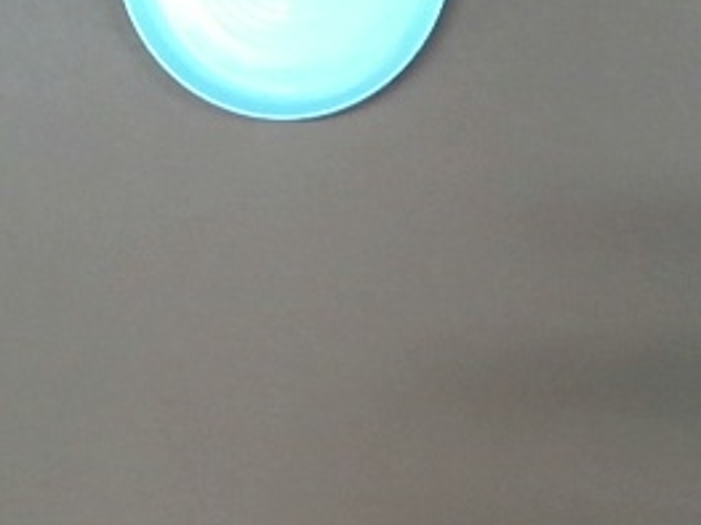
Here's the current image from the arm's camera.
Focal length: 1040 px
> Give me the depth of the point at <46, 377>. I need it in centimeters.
I'd say 63.0 cm.
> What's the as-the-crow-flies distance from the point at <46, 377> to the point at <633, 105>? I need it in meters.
About 0.383 m, straight-line.
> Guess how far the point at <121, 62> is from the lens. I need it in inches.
The camera is 23.5 in from the point at <121, 62>.
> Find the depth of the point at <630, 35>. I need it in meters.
Its depth is about 0.583 m.
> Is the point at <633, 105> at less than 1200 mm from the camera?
yep
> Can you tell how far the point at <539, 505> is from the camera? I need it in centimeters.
Approximately 63.1 cm.
